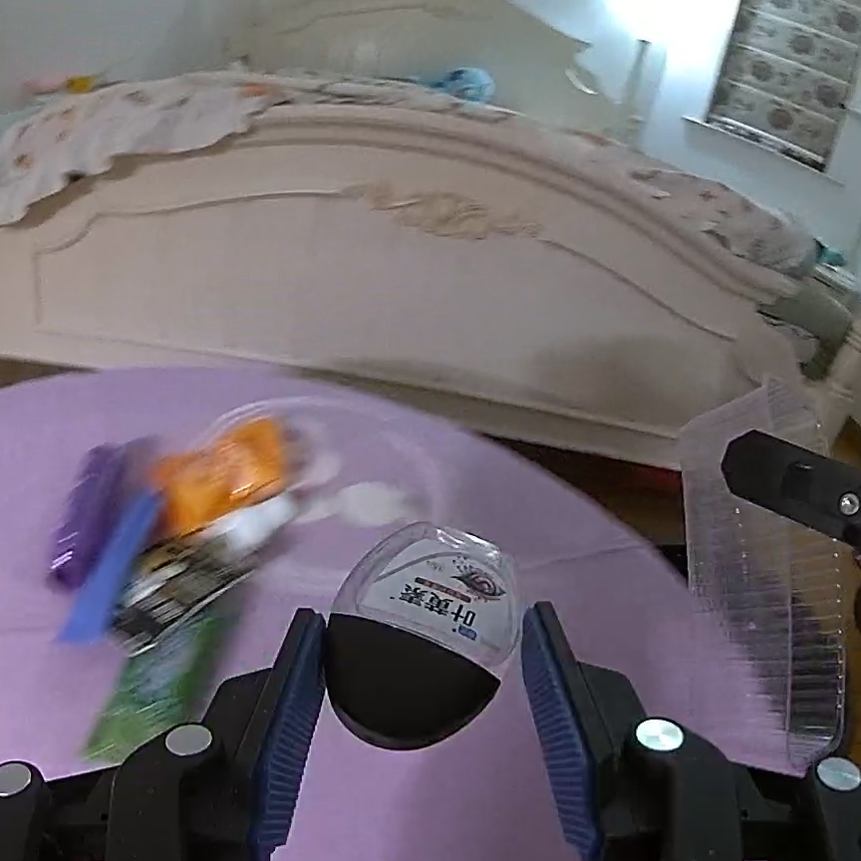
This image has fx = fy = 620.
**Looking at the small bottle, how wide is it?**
0.037m.

